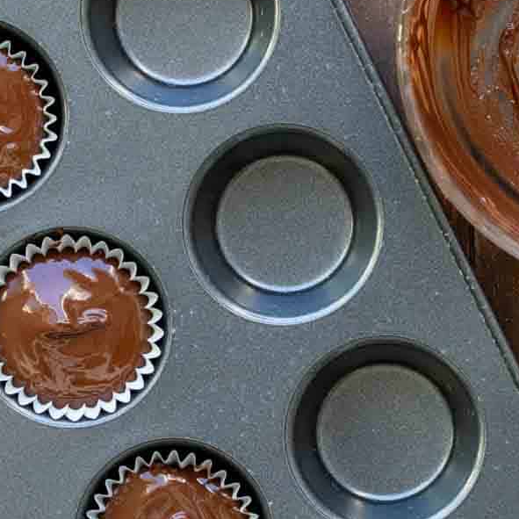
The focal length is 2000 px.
Query: What's the grasp width for the paper cupcake liner at pixel (x=13, y=383) in centimeters?
Result: 4.7cm
Query: I'd like the distance from the camera to the paper cupcake liner at pixel (x=13, y=383). Measure in centimeters.
Result: 50.8cm
